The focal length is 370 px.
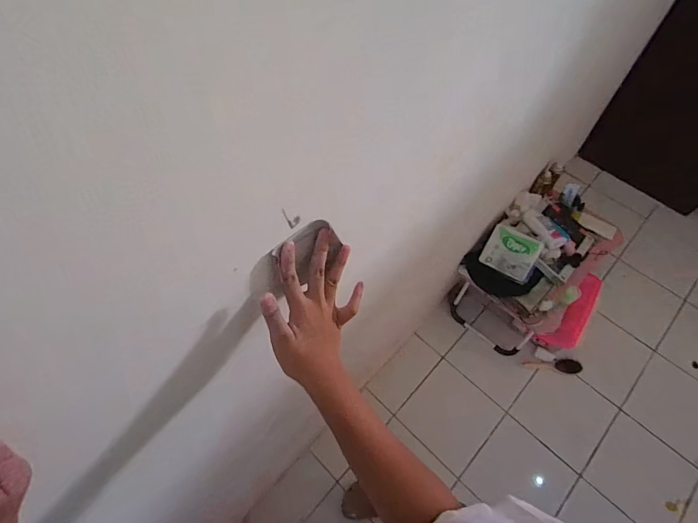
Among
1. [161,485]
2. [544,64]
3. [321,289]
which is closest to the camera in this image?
[321,289]

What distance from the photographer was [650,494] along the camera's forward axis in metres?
1.36

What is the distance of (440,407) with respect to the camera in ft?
5.40

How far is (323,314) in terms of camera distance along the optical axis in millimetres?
453

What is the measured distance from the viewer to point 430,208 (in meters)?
1.59

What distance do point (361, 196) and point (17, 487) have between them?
4.720 feet

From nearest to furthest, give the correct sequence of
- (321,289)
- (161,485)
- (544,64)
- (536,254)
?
(321,289)
(161,485)
(536,254)
(544,64)

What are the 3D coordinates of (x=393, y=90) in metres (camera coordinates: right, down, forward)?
(0.183, -0.693, 1.511)

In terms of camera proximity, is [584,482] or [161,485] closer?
[161,485]

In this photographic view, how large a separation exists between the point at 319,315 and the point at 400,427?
121.6 centimetres

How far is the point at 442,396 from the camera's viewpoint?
164.0cm

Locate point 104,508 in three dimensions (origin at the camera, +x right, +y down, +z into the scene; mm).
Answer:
(-493, 500, 774)

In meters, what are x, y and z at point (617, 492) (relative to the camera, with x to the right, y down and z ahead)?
(1.038, 0.894, 1.388)

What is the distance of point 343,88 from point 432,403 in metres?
1.39

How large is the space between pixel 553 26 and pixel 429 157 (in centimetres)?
68.6

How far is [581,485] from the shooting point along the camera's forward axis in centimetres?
139.9

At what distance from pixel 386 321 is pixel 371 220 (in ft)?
1.52

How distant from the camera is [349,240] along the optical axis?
1.68m

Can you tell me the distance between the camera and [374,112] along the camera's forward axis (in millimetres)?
1503

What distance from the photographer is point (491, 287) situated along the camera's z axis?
4.461ft

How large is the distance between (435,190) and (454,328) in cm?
60.9

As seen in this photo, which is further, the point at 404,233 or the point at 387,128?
the point at 404,233

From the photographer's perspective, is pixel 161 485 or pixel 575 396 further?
pixel 575 396
